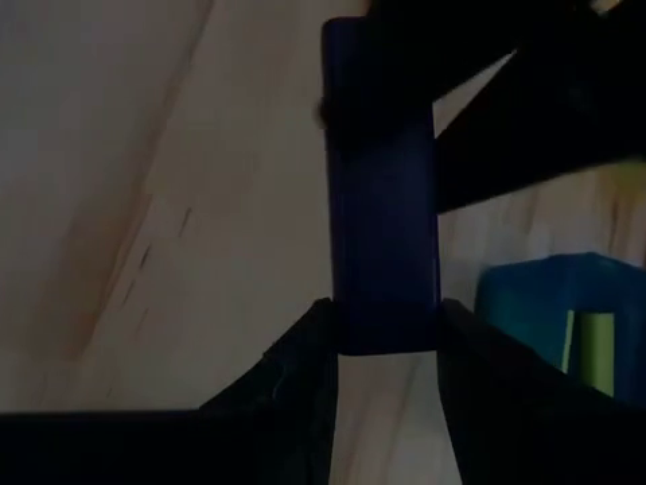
[INFO] the purple block at pixel (378, 303) depth value (cm): 10.0
[INFO] farther item, pixel (109, 177) vs pixel (482, 298): pixel (482, 298)
[INFO] pixel (167, 295) depth from viewpoint (cm): 19.3
[INFO] Euclidean pixel (16, 146)–the purple block at pixel (378, 303) (cm): 15.6
[INFO] pixel (190, 364) depth (cm): 19.6
[INFO] pixel (170, 373) to pixel (482, 298) dist (cm): 17.8
